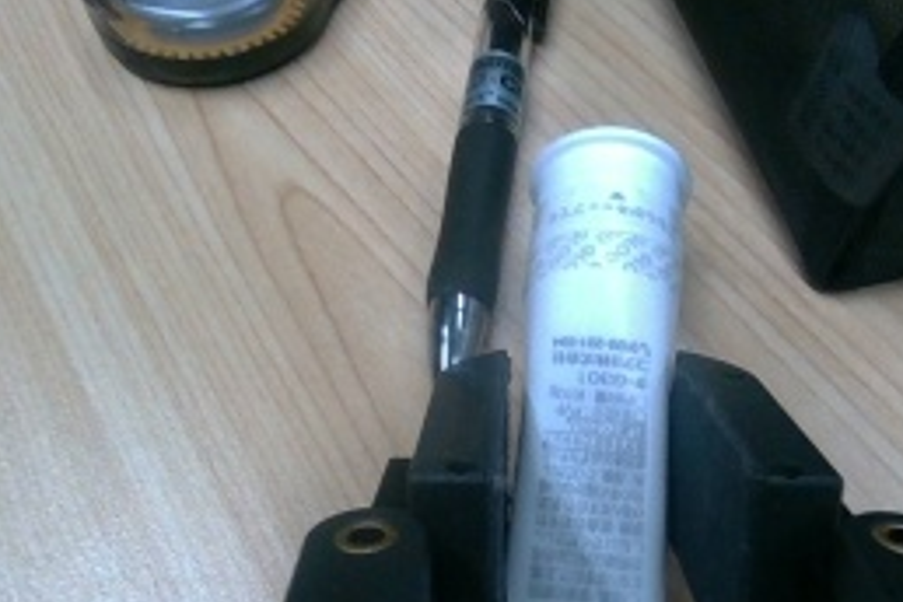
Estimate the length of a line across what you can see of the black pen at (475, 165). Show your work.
Actual size: about 1.1 cm
Edge pixels: (452, 162), (511, 172)
Size in the image = sqrt((511 - 452)^2 + (172 - 162)^2) = 60 px
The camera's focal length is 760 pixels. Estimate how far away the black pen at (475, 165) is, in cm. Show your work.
Depth = focal length * actual size / size in the image = 760 * 1.1 / 60 = 13.9 cm
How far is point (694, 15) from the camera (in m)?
0.157
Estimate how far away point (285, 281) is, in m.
0.133
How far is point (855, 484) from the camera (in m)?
0.117
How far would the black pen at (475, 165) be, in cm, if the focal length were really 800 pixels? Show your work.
Depth = focal length * actual size / size in the image = 800 * 1.1 / 60 = 14.7 cm
